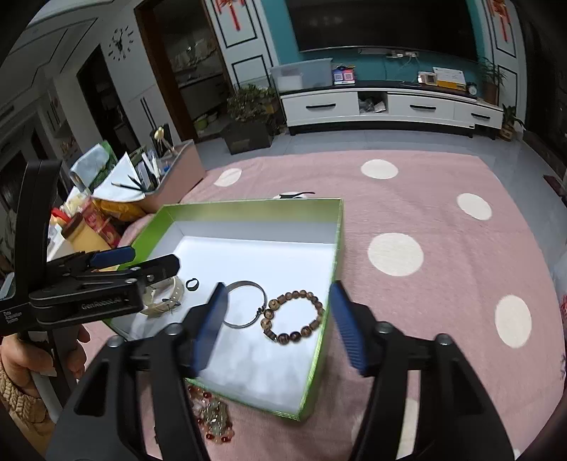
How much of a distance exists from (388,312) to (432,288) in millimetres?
62

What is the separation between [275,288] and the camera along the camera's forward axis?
24.8cm

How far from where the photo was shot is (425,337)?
0.528 feet

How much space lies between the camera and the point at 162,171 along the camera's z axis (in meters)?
0.452

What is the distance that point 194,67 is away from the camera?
2.937 meters

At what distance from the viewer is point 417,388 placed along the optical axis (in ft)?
0.420

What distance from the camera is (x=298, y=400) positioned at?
152 millimetres

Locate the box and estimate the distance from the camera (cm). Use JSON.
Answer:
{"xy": [255, 206], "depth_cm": 26.1}

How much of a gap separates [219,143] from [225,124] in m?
0.791

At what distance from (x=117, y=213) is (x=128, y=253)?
0.267m

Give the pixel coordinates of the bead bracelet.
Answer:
[320, 313]

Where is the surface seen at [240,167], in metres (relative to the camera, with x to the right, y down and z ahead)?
(-0.092, -0.147, 0.487)

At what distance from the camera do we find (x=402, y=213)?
283 mm

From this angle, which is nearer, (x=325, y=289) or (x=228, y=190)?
(x=325, y=289)

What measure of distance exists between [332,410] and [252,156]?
166.9cm

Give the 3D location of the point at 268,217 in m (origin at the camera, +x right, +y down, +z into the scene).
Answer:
(-0.015, -0.016, 0.270)

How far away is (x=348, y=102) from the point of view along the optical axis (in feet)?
4.580

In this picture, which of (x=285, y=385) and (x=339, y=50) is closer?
(x=285, y=385)

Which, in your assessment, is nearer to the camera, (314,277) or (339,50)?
(314,277)
